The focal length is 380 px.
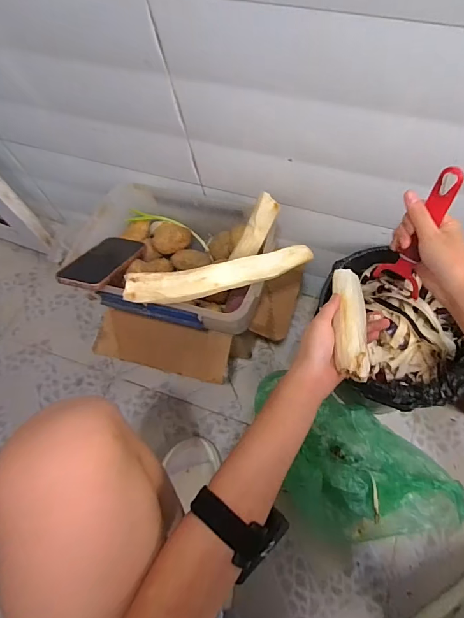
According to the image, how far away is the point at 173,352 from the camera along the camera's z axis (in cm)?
70.4

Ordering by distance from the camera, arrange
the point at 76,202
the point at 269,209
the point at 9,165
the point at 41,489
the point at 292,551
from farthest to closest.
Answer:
the point at 76,202 > the point at 9,165 > the point at 292,551 > the point at 269,209 > the point at 41,489

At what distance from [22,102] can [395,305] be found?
802mm

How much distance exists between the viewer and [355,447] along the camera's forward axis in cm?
69.9

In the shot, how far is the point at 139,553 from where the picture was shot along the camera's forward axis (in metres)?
0.350

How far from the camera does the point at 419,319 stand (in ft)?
1.911

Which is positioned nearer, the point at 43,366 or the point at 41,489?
the point at 41,489

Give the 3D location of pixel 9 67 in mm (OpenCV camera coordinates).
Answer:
(-400, -454, 727)

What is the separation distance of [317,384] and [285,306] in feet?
0.983

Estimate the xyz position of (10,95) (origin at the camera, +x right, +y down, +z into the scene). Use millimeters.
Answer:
(-415, -418, 764)

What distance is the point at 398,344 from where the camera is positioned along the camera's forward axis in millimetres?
564

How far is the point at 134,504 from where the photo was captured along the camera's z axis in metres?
0.346

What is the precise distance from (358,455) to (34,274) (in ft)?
2.920

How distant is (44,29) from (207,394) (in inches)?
29.54

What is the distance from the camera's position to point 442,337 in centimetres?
57.7

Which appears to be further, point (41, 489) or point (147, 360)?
point (147, 360)

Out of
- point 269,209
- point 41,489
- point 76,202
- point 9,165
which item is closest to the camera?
point 41,489

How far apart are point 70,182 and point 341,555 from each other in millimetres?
1034

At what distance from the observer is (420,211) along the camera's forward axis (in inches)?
14.91

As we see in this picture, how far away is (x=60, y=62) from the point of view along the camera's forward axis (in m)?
0.732

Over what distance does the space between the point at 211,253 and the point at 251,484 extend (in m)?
0.437

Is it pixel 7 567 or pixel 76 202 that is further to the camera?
pixel 76 202

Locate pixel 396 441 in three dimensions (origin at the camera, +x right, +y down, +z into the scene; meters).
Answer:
(0.315, 0.240, 0.700)
